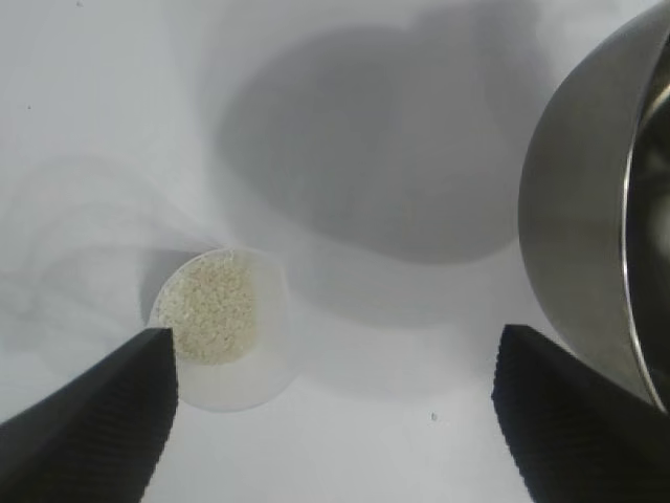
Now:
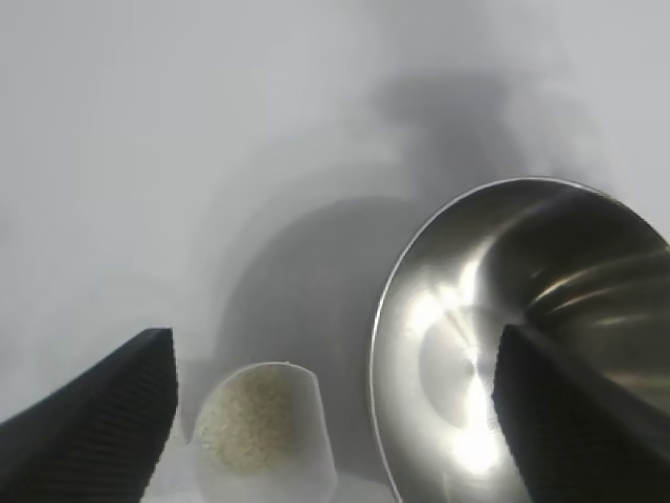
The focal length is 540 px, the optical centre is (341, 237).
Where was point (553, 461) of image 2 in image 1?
on the gripper
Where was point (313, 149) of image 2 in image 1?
[283, 22]
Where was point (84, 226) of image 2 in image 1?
[23, 97]
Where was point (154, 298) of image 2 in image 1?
[107, 180]
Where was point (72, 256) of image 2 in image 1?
[11, 129]
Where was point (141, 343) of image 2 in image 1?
on the gripper
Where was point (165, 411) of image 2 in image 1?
on the gripper
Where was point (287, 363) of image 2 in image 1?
[253, 253]
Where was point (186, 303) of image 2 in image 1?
[143, 187]
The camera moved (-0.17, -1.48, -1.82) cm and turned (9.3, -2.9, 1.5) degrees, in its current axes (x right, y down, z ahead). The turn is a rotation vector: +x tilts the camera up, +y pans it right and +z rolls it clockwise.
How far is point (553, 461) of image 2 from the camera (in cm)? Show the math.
Match in image 1: it moves with the camera, so can't triangulate
Estimated depth ≈ 9.7 cm
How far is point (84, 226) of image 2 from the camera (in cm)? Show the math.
Match in image 1: (23, 97)
Lens distortion: small
Without the rotation = (23, 97) rotated by (-9.3, 2.9, -1.5) degrees = (64, 198)
Parallax in y = 198 − 226 = -28 px
Pixels from centre = 198 − 237 = -39 px
Depth = (focal length × move down − pixels from centre × move ahead) ÷ parallax = (540 × (-1.48) − (-39) × (-1.82)) ÷ (-28) = (-799.2 − 70.98) ÷ (-28) = -870.18 ÷ (-28) = 31.1 cm
